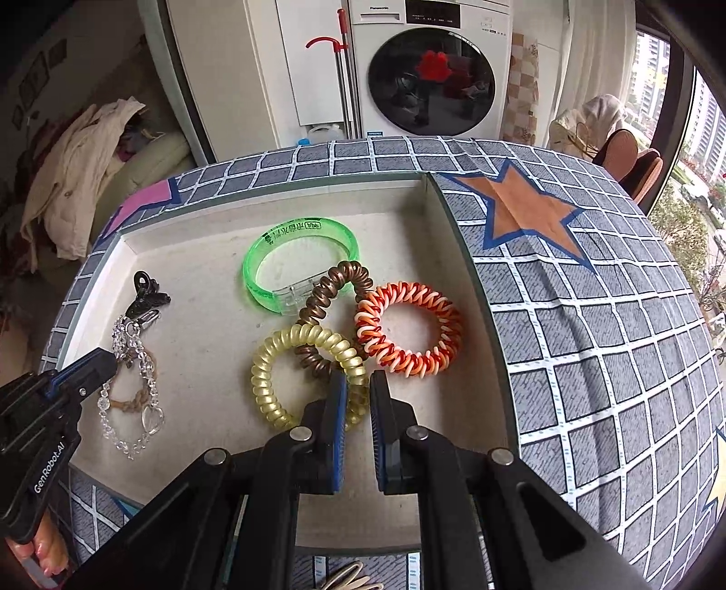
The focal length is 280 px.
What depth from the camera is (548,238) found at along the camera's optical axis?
7.34 inches

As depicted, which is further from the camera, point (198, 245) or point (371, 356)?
point (198, 245)

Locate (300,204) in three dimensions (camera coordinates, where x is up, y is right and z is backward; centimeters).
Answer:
(7.9, -4.2, -19.8)

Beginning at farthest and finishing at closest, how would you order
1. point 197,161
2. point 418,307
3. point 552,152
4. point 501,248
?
point 197,161 → point 552,152 → point 501,248 → point 418,307

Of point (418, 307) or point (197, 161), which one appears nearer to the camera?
point (418, 307)

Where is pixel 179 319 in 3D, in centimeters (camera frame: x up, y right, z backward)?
(-0.7, -12.3, -16.8)

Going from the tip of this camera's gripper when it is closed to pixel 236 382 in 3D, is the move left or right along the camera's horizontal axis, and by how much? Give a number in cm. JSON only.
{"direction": "left", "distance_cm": 6.7}

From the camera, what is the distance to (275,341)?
0.132 meters

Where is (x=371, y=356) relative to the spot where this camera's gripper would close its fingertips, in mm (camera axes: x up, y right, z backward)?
(13, 7, -11)

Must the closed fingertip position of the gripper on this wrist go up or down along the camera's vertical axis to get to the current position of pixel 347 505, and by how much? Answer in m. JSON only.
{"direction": "down", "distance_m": 0.052}

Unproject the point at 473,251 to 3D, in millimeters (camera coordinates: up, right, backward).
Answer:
(42, 84, -182)

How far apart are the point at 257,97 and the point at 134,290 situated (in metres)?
0.803

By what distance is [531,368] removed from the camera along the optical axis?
13.2 centimetres

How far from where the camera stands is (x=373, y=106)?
89.0 centimetres

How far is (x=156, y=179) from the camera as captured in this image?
0.648m

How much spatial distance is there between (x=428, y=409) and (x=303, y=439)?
0.074 m

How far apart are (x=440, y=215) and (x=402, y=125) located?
41.64 inches

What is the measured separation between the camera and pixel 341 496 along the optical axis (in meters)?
0.108

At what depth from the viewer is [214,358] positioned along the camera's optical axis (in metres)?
0.150

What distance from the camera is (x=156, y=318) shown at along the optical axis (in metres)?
0.171

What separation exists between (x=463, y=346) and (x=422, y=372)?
2.8cm

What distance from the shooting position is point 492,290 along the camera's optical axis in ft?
0.535

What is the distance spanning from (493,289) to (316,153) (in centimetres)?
23.8

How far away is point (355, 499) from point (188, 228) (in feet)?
0.775

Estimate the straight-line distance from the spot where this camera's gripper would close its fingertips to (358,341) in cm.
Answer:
2.2

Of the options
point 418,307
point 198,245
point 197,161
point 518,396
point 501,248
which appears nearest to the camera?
point 518,396

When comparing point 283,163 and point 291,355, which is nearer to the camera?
point 291,355
